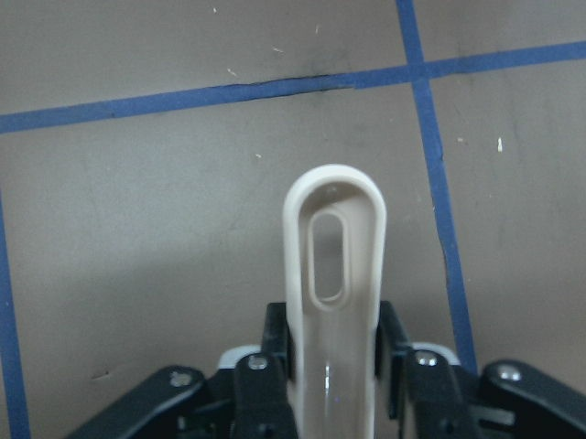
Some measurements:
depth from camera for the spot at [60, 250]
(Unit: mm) Roughly 224 millimetres.
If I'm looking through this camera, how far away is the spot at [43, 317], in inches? Roughly 9 inches from the viewpoint.
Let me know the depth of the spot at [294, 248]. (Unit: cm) It's roughly 14 centimetres from the lens.
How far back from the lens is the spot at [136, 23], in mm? It's about 233 millimetres away.
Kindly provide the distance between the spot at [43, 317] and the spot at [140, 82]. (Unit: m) They're about 0.13 metres apart.
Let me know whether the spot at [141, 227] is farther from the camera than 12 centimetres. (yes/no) Yes.
